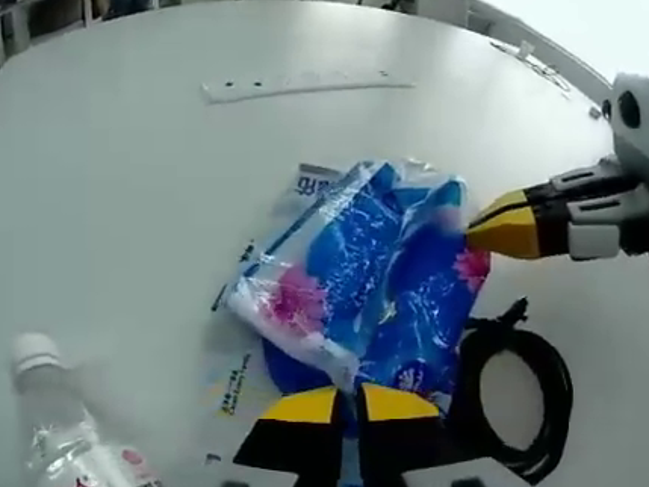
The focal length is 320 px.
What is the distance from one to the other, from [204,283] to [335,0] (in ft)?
11.44

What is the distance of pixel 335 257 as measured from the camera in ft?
0.50

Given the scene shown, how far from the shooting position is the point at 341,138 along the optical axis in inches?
11.24

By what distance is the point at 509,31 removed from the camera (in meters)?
1.74

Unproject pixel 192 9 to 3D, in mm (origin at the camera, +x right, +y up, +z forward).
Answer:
(-326, 551, 559)

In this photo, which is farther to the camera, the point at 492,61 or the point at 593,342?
the point at 492,61

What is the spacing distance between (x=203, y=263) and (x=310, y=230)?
0.231ft

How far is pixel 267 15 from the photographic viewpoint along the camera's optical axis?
0.56m

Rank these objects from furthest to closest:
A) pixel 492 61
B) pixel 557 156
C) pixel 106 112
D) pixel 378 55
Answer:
pixel 492 61 > pixel 378 55 > pixel 557 156 > pixel 106 112

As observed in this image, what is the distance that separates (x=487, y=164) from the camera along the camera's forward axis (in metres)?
0.32

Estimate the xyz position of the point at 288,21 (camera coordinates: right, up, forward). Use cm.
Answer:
(-8.4, 45.4, 53.7)

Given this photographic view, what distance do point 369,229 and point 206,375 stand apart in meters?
0.11

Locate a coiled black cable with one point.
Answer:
(519, 398)

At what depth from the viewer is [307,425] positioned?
0.08m

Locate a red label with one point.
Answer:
(73, 465)

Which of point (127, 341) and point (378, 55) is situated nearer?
point (127, 341)

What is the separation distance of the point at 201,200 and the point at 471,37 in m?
1.29

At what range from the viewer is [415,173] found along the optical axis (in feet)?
0.65

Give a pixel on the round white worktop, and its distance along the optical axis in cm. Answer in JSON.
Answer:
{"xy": [100, 159], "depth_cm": 21.7}

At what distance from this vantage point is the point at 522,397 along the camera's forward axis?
0.16 metres
